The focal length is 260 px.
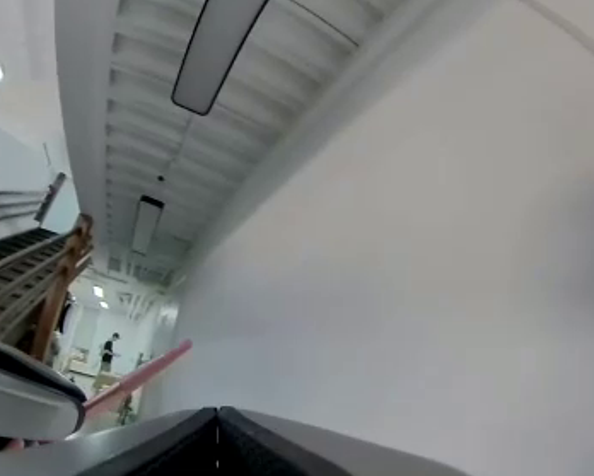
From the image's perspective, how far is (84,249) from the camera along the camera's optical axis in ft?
7.306

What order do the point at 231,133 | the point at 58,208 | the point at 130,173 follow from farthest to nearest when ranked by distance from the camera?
the point at 58,208
the point at 130,173
the point at 231,133

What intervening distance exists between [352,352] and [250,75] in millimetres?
1402

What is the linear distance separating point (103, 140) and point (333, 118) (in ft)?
5.327

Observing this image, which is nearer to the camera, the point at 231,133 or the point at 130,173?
the point at 231,133

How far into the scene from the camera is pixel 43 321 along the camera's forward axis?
1.534 m

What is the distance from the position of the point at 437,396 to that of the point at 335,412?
0.830ft

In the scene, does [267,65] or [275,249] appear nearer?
[275,249]

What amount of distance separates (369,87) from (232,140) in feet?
3.369

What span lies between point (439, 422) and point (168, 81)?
5.945ft

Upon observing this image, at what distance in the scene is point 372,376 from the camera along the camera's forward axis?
0.524 m

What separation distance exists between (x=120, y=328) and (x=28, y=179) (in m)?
2.746

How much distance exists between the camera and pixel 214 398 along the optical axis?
41.52 inches

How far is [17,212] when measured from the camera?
8.169 ft

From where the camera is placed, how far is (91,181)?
5.683ft

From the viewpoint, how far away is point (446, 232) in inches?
21.08

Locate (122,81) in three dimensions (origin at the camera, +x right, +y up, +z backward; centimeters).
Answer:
(-95.8, 100.3, -124.3)

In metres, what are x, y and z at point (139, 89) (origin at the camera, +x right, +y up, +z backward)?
(-0.882, 0.956, -1.317)

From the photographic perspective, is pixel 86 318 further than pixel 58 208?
No

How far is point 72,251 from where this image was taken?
189.2 cm

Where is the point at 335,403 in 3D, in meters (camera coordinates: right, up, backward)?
(0.112, -0.388, -0.560)

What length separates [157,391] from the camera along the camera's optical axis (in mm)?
2064

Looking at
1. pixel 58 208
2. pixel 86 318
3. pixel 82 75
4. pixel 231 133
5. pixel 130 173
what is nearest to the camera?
pixel 82 75
